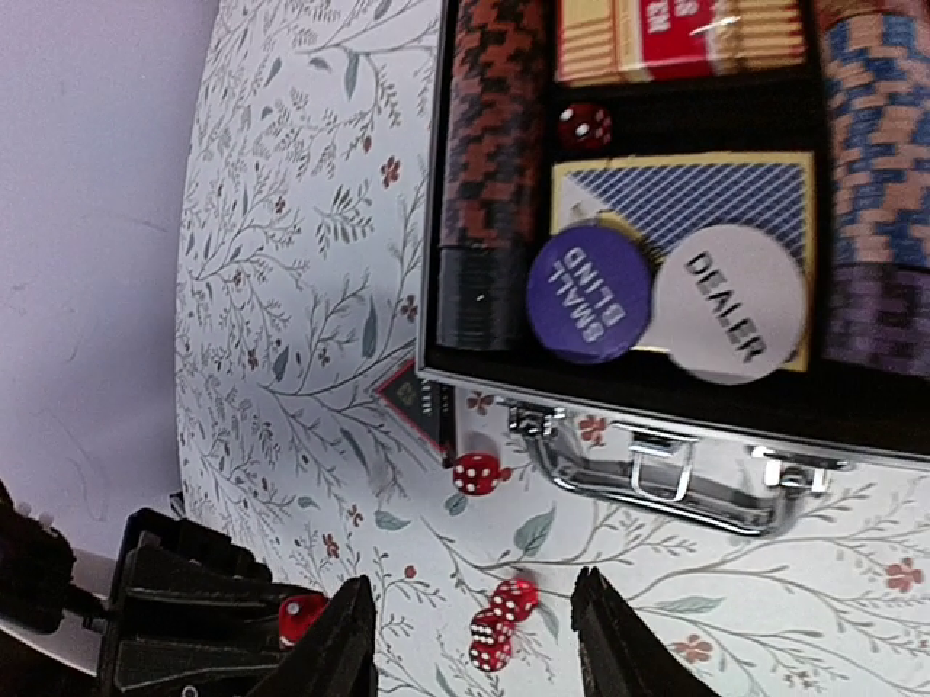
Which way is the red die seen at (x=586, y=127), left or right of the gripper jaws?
right
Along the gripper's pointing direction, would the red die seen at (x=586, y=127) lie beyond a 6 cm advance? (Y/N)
Y.
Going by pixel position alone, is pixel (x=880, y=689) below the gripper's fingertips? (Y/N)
Y.
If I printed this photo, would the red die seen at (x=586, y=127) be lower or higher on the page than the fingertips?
Higher.
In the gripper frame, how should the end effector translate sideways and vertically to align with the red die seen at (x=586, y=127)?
Right 4.2 cm, up 8.9 cm.
